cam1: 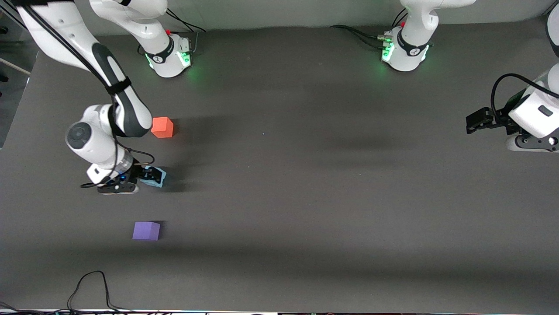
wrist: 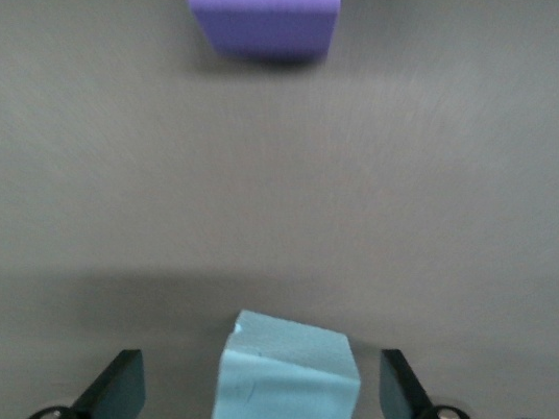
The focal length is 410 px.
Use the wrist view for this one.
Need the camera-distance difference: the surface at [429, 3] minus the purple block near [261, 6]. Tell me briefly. by 0.05 m
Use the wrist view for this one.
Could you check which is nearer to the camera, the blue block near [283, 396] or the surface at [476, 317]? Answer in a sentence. The closer one is the blue block near [283, 396].
